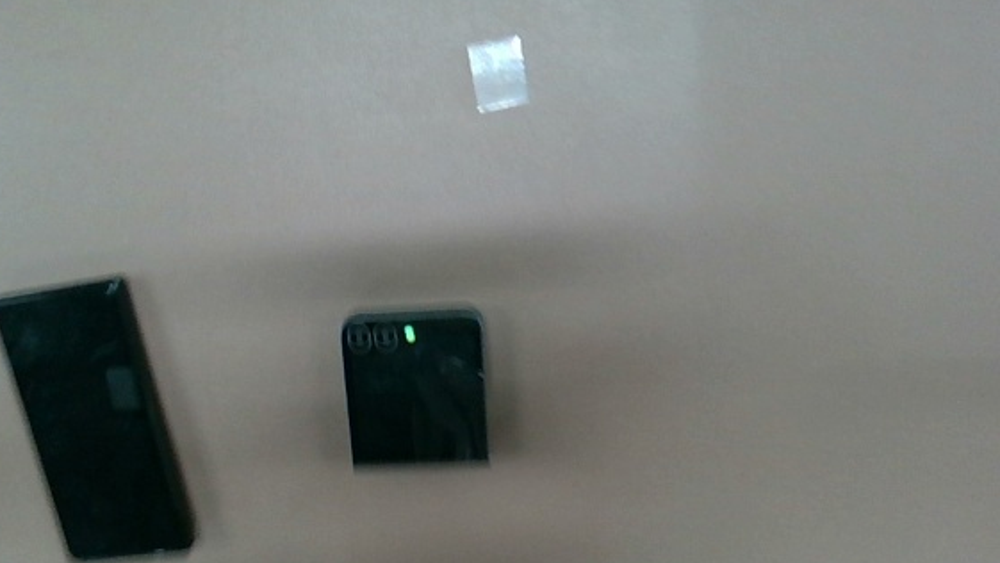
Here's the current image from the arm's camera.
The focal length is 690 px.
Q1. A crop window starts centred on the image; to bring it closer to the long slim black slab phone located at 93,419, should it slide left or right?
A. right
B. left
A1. B

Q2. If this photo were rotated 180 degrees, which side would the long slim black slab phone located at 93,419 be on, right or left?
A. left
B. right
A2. B

